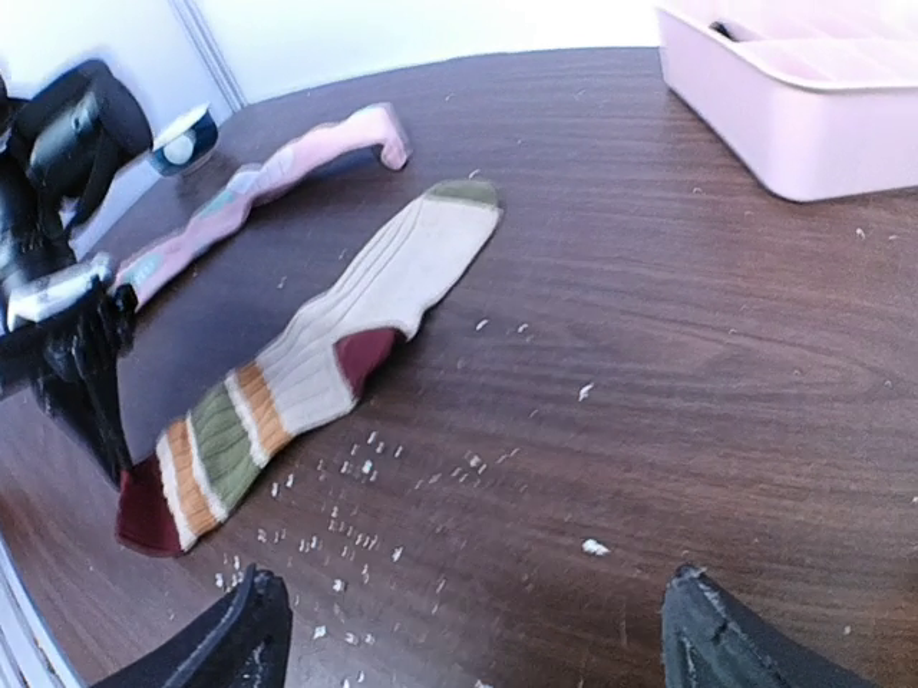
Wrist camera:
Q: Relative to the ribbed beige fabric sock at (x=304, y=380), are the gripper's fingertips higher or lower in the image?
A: lower
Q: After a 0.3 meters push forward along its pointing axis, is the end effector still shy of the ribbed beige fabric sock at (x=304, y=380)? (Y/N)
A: N
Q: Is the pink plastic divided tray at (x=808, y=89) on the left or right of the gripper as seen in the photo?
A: right
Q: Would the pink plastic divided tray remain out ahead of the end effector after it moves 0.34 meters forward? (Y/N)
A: N
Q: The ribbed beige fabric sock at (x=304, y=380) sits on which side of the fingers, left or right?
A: left
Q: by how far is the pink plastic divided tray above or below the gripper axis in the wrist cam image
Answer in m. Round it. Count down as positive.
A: -0.13
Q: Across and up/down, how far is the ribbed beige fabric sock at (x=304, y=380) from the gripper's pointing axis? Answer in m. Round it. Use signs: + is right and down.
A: [-0.09, 0.03]
